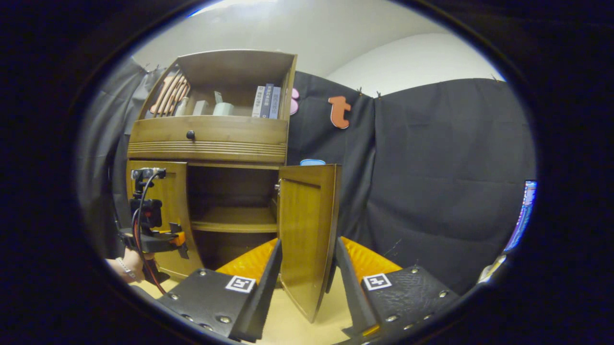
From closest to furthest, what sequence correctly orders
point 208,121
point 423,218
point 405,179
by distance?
point 208,121 < point 423,218 < point 405,179

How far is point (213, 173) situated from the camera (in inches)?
23.19

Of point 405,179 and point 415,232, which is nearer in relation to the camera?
point 415,232

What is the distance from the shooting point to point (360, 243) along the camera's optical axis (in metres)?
0.894

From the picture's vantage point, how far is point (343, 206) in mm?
889

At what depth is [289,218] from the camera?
30.2 centimetres

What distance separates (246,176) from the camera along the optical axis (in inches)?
25.41

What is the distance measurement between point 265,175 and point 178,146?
1.381 feet

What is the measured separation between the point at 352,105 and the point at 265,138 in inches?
35.90

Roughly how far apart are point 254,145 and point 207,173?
38.3 centimetres

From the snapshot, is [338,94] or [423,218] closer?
[423,218]

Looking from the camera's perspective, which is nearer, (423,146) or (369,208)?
(423,146)

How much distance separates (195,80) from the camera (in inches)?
19.58

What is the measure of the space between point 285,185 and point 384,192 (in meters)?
0.721

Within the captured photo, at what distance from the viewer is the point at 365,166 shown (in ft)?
3.132

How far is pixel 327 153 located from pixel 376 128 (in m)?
0.454

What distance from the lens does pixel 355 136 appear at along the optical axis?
95.8 centimetres

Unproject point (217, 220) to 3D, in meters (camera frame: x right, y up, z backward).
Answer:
(-0.293, -0.164, -0.423)

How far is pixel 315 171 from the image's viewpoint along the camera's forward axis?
204 mm

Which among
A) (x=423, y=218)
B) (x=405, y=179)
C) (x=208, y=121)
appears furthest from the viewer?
(x=405, y=179)

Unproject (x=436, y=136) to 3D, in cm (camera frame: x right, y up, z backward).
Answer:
(70.1, 24.5, -59.5)

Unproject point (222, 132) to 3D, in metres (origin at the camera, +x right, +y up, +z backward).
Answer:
(-0.212, 0.123, -0.331)

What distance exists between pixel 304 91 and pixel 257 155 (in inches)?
30.88
